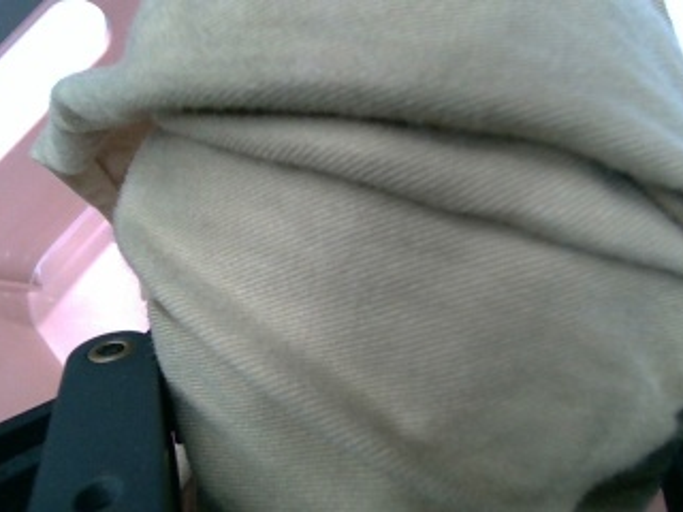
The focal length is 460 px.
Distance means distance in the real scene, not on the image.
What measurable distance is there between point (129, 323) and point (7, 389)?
0.175 feet

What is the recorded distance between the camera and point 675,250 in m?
0.058

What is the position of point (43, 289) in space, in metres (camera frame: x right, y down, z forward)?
(-0.142, 0.016, 0.226)

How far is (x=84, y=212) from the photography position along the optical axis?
0.230m

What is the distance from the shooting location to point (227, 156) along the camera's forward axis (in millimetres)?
63

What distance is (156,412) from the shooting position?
0.065m

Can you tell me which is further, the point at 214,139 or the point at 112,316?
the point at 112,316

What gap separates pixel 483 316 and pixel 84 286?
0.217 metres

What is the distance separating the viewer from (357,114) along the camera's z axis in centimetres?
5.5

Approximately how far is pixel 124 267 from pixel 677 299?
0.711 feet

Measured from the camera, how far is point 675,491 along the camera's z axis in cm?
6.9

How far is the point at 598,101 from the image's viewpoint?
5.4cm

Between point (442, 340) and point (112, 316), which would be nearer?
point (442, 340)

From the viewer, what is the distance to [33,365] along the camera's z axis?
0.214 m

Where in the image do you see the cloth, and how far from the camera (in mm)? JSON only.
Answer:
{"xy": [425, 321], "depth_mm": 55}

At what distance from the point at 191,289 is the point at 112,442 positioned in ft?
0.071

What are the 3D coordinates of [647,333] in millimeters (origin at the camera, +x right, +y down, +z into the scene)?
(41, 10, 60)
